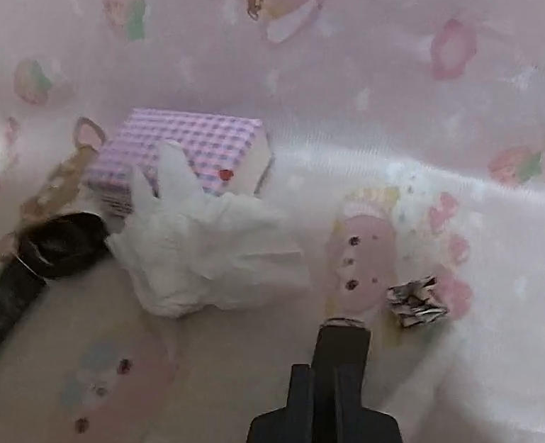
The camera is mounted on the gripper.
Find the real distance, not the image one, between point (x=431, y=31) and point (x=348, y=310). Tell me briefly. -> distance from point (x=431, y=31) to point (x=348, y=310) is roughly 11.5cm
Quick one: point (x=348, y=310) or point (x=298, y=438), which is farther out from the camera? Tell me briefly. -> Ranking point (x=298, y=438) and point (x=348, y=310) by depth, the farther comes out as point (x=348, y=310).
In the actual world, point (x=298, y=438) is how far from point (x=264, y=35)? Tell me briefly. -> Measured point to point, point (x=298, y=438) and point (x=264, y=35) are 15.9cm apart.
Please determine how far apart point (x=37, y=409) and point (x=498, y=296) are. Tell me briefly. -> Point (x=37, y=409) and point (x=498, y=296) sit about 18.5cm from each other.
